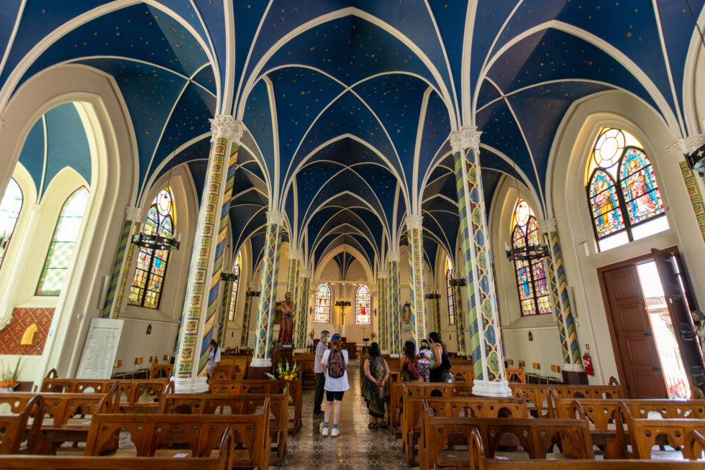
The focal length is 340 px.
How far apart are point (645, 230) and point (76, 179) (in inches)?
641

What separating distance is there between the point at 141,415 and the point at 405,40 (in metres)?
8.26

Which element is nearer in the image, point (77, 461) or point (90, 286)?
point (77, 461)

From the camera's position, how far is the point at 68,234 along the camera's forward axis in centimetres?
1063

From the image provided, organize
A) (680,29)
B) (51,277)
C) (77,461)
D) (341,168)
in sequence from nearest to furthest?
(77,461) → (680,29) → (51,277) → (341,168)

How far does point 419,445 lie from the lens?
3422mm

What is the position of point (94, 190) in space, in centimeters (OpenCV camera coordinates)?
(-738, -128, 966)

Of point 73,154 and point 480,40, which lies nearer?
point 480,40

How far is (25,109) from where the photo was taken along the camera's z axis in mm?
7206

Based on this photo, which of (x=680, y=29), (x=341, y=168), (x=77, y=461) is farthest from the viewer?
(x=341, y=168)

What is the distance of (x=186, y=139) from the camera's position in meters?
10.9

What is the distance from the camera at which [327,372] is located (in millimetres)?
5351

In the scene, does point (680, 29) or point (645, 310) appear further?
point (645, 310)

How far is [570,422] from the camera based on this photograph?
266 centimetres

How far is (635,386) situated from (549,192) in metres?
5.67

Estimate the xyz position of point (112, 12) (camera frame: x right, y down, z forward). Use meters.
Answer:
(-5.04, -4.68, 7.09)

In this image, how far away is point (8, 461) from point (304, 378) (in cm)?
1076

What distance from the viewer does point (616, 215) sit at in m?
8.87

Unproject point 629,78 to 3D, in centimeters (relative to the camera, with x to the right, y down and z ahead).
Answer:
(606, -342, 734)

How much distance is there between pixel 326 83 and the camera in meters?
9.67

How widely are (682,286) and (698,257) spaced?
25.2 inches

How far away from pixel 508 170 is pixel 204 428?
1178cm

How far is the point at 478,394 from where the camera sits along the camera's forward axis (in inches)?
213
